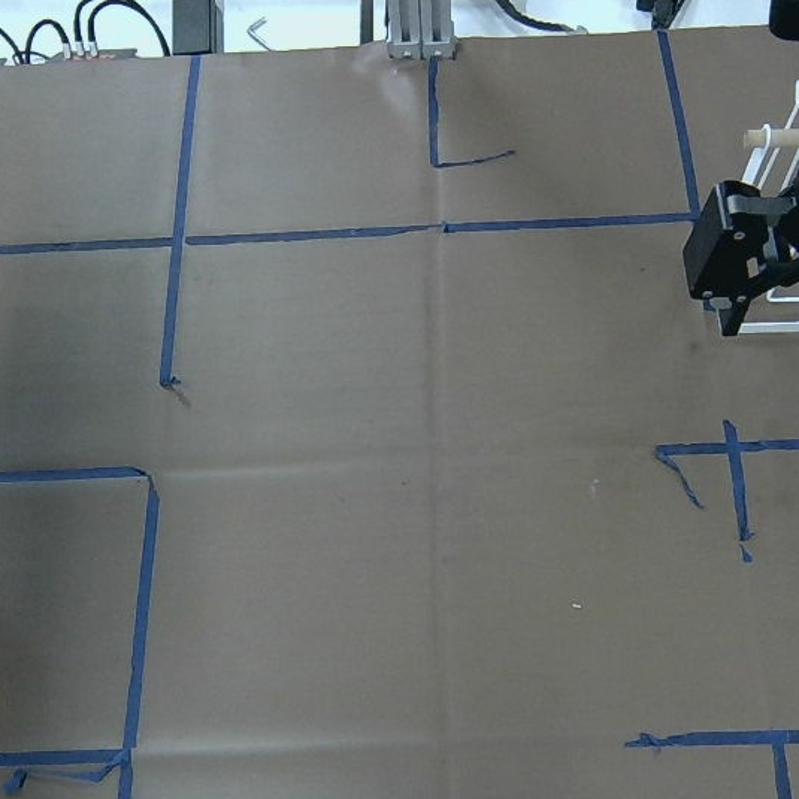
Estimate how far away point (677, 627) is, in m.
0.814
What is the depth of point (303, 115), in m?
1.045
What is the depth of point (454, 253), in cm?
97.0
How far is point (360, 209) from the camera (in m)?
0.995
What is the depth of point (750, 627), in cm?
81.0
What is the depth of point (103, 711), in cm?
81.0
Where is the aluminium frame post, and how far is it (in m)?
(420, 26), 1.033 m
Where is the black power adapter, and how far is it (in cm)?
(196, 11), 121.6 cm
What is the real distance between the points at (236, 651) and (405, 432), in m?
0.233
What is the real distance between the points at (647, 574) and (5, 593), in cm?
52.4
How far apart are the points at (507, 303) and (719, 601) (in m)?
0.322
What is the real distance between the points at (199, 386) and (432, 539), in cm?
25.6
